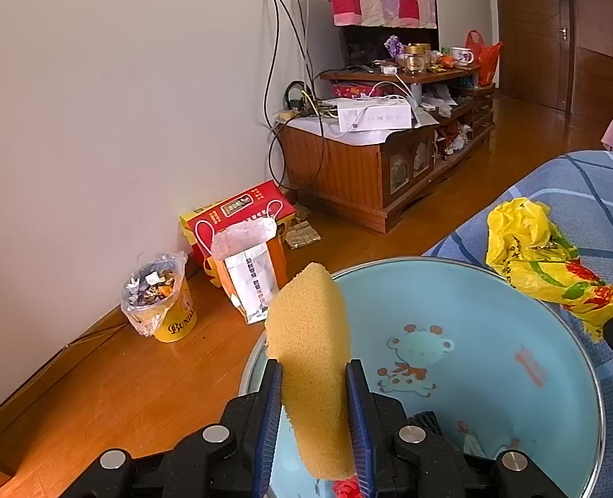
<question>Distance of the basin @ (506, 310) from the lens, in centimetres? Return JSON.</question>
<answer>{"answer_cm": 22.3}</answer>
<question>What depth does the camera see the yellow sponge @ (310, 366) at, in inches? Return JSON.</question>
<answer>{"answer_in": 4.5}</answer>
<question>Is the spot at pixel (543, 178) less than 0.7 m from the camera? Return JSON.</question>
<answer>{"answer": true}</answer>
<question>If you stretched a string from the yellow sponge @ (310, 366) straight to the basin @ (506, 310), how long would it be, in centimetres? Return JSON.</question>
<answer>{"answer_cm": 18.5}</answer>
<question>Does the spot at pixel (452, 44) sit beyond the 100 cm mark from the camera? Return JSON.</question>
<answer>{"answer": true}</answer>
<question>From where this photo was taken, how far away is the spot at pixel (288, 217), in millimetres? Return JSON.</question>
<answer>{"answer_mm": 1136}</answer>
